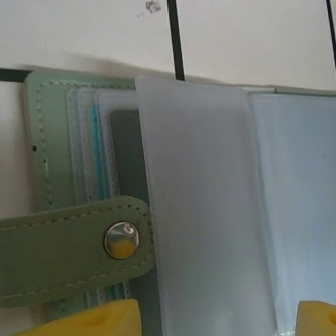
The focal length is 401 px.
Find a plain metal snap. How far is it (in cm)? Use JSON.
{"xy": [121, 240], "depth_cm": 10.5}
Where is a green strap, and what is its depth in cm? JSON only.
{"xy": [64, 246], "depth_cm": 10.1}
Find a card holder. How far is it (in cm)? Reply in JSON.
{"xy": [196, 232], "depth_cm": 13.4}
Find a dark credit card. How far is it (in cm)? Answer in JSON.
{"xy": [130, 152], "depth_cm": 12.3}
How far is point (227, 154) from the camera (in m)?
0.147
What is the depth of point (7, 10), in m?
0.115
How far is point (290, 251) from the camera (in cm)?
16.2
